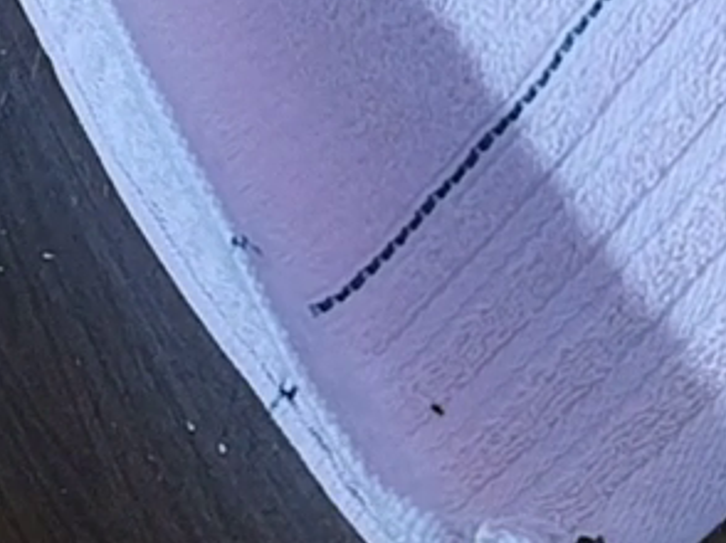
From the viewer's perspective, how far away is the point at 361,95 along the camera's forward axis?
0.550ft

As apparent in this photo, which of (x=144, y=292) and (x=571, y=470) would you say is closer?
(x=571, y=470)

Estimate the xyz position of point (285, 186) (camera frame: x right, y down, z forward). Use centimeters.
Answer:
(-1.7, -1.8, 18.1)

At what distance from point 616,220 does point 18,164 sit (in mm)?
198

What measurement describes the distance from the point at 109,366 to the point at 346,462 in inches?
3.43

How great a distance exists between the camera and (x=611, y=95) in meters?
0.133

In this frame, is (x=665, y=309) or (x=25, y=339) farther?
(x=25, y=339)

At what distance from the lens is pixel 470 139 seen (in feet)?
0.498

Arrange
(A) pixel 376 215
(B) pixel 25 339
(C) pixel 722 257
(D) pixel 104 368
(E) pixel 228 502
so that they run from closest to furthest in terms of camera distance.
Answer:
(C) pixel 722 257, (A) pixel 376 215, (E) pixel 228 502, (D) pixel 104 368, (B) pixel 25 339

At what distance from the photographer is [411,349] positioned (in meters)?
0.160

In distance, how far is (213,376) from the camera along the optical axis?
0.203 meters

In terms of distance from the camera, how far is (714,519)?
0.121 meters

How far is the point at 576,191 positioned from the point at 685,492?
5.4cm

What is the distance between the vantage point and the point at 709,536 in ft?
0.437

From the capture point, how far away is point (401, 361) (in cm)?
16.2

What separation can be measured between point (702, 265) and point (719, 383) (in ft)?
0.062

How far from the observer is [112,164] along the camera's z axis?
8.79 inches

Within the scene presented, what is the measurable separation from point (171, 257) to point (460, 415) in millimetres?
91

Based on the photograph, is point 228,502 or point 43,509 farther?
point 43,509

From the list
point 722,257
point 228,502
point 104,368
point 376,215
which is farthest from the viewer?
point 104,368

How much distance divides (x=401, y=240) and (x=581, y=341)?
0.042 metres

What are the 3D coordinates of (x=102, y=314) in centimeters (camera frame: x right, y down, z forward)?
(-7.3, 1.3, 22.9)

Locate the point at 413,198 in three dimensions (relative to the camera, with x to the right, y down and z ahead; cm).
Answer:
(1.0, -1.4, 16.0)
